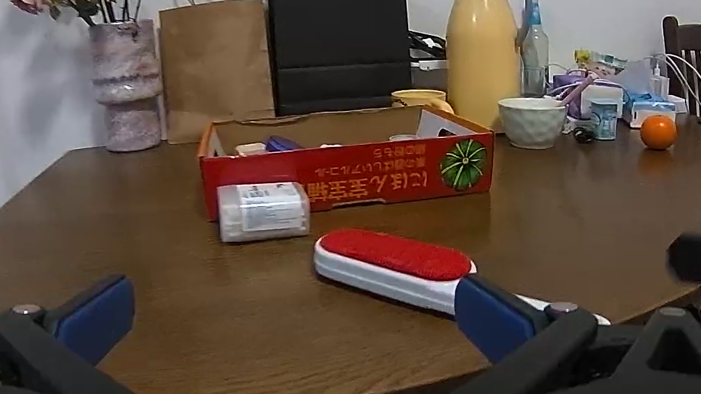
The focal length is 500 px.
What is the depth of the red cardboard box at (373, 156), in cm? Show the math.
Actual size ≈ 32.0 cm
Edge pixels: (201, 172), (492, 146)
Size in the image = √((492 − 201)² + (172 − 146)²) = 292 px
Depth = focal length × actual size ÷ size in the image = 500 × 32.0 ÷ 292 = 54.8 cm
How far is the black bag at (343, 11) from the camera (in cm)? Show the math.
Actual size ≈ 25.7 cm
Edge pixels: (269, 18), (406, 6)
Size in the image = √((406 − 269)² + (18 − 6)²) = 138 px
Depth = focal length × actual size ÷ size in the image = 500 × 25.7 ÷ 138 = 93.1 cm
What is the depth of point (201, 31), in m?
0.923
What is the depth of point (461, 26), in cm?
82.8
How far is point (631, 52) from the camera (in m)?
1.112
